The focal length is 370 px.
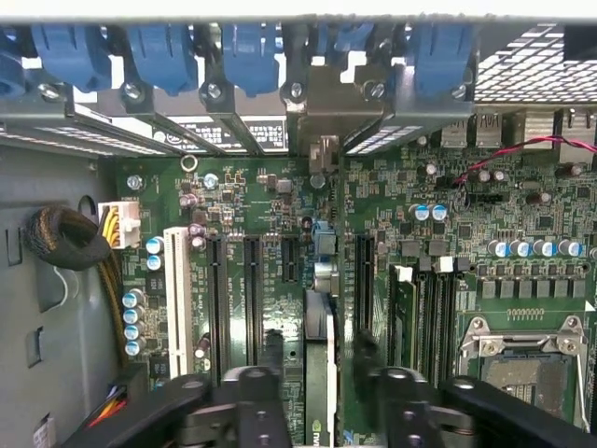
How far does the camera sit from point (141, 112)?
0.09m

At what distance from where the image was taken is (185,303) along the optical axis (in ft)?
0.65

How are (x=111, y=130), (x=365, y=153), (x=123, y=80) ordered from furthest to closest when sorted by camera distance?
(x=365, y=153)
(x=111, y=130)
(x=123, y=80)

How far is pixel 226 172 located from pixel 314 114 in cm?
11.5

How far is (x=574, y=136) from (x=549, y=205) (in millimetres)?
45

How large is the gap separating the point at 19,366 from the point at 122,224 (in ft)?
0.23

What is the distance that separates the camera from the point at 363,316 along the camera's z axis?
207 millimetres

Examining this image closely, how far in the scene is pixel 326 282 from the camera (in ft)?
0.48

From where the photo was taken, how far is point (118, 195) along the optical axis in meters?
0.20

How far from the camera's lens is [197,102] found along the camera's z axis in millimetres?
96

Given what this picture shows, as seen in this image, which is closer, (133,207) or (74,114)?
(74,114)

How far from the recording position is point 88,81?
0.08 metres

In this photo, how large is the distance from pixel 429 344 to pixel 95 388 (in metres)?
0.18

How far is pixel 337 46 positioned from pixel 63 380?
0.18 m

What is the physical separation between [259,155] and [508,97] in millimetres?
120

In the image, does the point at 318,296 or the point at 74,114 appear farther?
the point at 318,296

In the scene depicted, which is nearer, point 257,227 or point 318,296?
point 318,296

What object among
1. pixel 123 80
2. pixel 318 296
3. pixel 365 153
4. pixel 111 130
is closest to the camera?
pixel 123 80

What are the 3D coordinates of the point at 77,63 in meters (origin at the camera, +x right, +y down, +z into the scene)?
(-0.047, -0.036, 0.078)

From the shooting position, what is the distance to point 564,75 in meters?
0.12

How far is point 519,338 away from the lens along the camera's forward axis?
8.18 inches

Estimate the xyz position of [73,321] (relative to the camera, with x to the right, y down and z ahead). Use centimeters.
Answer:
(-10.7, 4.4, 17.3)

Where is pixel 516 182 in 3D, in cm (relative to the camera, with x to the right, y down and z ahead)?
(12.2, -2.5, 20.3)
